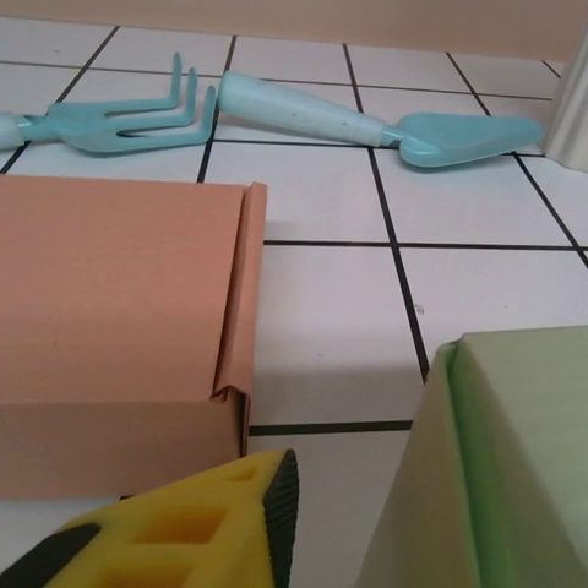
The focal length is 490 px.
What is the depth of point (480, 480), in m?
0.073
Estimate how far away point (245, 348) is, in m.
0.133
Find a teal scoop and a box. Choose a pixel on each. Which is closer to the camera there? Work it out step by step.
Teal scoop: pixel (433, 140), depth ≈ 31.0 cm
Box: pixel (114, 287), depth ≈ 14.4 cm
Depths: 14.4 < 31.0
Answer: box
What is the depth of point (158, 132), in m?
0.294
